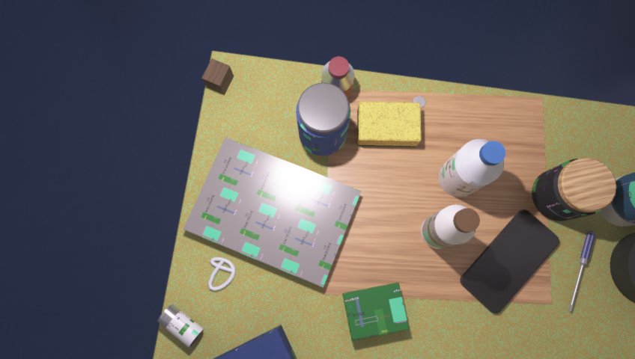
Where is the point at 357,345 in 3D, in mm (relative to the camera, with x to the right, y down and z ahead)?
(60, 251, 777)

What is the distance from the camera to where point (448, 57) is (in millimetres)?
1698

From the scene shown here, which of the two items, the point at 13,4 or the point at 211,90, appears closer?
the point at 211,90

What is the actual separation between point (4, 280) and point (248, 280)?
1153 mm

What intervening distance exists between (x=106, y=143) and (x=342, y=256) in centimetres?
112.9

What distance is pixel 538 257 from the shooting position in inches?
31.19

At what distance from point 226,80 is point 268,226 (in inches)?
9.69

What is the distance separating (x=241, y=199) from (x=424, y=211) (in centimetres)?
28.7

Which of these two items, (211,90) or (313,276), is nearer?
(313,276)

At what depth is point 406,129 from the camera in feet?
2.619

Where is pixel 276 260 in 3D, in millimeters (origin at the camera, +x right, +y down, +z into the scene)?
(-61, 122, 777)

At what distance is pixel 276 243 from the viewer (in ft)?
2.565

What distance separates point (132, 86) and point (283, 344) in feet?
4.069

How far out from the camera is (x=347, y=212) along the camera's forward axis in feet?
2.592

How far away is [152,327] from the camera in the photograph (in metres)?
1.538

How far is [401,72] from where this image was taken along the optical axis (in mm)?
1688

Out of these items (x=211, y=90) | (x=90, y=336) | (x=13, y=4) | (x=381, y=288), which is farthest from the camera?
(x=13, y=4)

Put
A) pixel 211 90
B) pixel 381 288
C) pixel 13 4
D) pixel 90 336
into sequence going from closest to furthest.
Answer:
pixel 381 288 → pixel 211 90 → pixel 90 336 → pixel 13 4

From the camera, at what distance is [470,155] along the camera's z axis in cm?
68.9

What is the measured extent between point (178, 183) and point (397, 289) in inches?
40.60

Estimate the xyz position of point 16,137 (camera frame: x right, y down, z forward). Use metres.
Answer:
(-0.962, -0.133, 1.649)

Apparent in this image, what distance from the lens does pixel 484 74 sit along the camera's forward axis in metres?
1.686

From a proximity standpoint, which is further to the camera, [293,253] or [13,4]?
[13,4]
